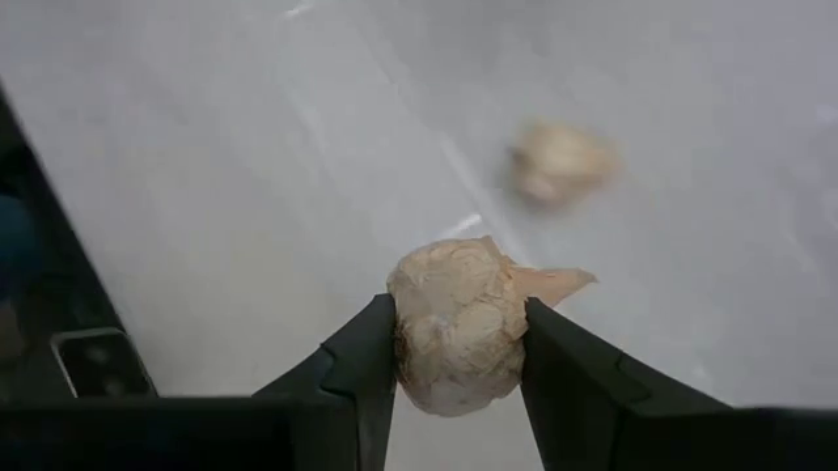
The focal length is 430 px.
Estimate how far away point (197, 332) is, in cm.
22.8
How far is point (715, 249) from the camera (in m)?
0.241
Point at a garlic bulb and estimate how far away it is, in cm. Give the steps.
Location: (461, 288)
Opposite edges: (399, 263), (524, 355)
Span in pixels = sqrt((524 - 399)**2 + (355 - 263)**2) = 155 px
Actual span ~ 3.4 cm
Distance from the camera = focal length * actual span / span in pixels = 430 * 3.4 / 155 = 9.4 cm
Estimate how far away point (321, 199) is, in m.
0.242
